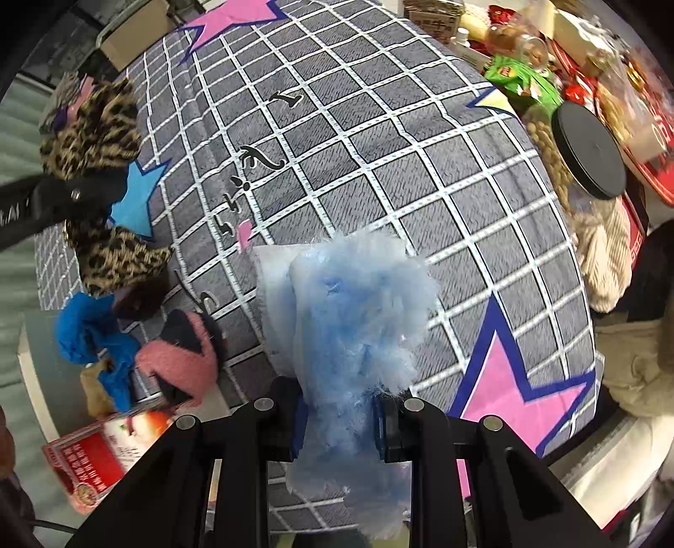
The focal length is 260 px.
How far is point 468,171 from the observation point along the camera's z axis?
16.1 centimetres

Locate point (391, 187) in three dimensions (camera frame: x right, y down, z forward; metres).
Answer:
(0.037, -0.070, 0.170)

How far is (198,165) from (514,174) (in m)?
0.269

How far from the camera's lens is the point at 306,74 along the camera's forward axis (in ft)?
0.579

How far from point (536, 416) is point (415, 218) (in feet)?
0.639

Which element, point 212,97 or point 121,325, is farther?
point 121,325

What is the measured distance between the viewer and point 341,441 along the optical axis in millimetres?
88

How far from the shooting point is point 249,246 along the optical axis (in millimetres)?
185

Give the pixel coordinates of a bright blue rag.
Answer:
(90, 333)

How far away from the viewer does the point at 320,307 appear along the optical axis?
82mm

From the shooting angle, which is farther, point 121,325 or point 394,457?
point 121,325

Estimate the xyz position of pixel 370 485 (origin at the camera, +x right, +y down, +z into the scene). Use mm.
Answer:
(14, 87, 90)

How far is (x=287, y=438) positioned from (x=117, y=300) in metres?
0.195

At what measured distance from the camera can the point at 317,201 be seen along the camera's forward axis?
6.98 inches

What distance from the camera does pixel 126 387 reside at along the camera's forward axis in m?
0.179

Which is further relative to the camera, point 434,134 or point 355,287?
point 434,134

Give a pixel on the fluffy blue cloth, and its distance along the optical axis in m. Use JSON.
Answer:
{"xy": [350, 321], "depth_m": 0.082}

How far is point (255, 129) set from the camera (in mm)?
185

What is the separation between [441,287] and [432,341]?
0.038 meters

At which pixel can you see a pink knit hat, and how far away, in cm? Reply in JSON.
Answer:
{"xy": [179, 362], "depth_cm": 14.6}
